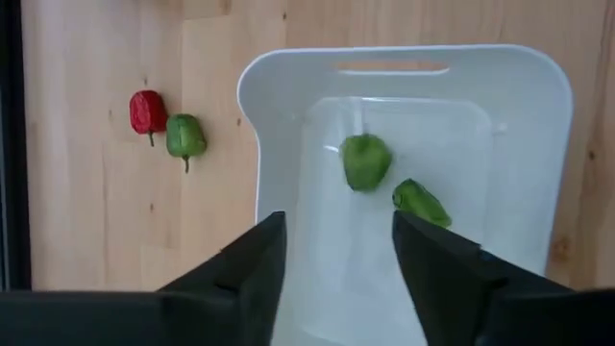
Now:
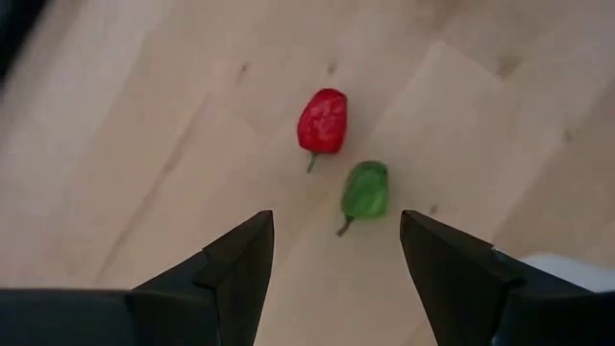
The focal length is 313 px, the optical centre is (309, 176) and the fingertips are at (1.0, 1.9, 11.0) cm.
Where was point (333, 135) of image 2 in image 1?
[147, 116]
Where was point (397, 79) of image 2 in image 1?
[177, 60]
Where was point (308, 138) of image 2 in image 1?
[138, 126]
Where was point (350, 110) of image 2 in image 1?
[162, 96]
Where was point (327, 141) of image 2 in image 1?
[145, 122]
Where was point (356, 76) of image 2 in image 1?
[159, 75]
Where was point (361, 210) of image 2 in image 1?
[178, 148]
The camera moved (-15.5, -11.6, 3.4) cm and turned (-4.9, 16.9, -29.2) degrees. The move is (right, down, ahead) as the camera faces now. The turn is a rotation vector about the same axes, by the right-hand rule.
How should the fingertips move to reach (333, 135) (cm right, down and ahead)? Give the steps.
Match in image 1: (147, 116)
Lens distortion: small
Corrected for the turn = (147, 116) rotated by (4.9, -16.9, 29.2) degrees = (76, -45)
Parallax in x = 76 - 333 = -257 px
Pixels from centre = 76 - 309 = -233 px
Depth = (focal length * move right - pixels from centre * move ahead) / parallax = (313 * (-15.5) - (-233) * 3.4) / (-257) = (-4851.5 - (-792.2)) / (-257) = -4059.3 / (-257) = 15.8 cm
Right of the camera = (x - centre x) * depth / focal length = (333 - 309) * 15.8 / 313 = 1.2 cm
Down from the camera = (y - centre y) * depth / focal length = (135 - 176) * 15.8 / 313 = -2.1 cm
From the fingertips = (right, down, depth) - fingertips = (1.2, -2.1, 15.8) - (1.0, 1.9, 11.0) = (0.2, -4.0, 4.8) cm
Between the fingers? no
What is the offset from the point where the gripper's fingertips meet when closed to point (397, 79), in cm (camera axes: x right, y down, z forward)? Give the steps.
Match in image 1: (177, 60)
Lens distortion: small
Corrected for the turn = (177, 60) rotated by (4.9, -16.9, 29.2) degrees = (148, -79)
Parallax in x = 148 - 397 = -249 px
Pixels from centre = 148 - 309 = -161 px
Depth = (focal length * move right - pixels from centre * move ahead) / parallax = (313 * (-15.5) - (-161) * 3.4) / (-249) = (-4851.5 - (-547.4)) / (-249) = -4304.1 / (-249) = 17.3 cm
Right of the camera = (x - centre x) * depth / focal length = (397 - 309) * 17.3 / 313 = 4.9 cm
Down from the camera = (y - centre y) * depth / focal length = (79 - 176) * 17.3 / 313 = -5.4 cm
From the fingertips = (right, down, depth) - fingertips = (4.9, -5.4, 17.3) - (1.0, 1.9, 11.0) = (3.9, -7.3, 6.3) cm
Between the fingers? no
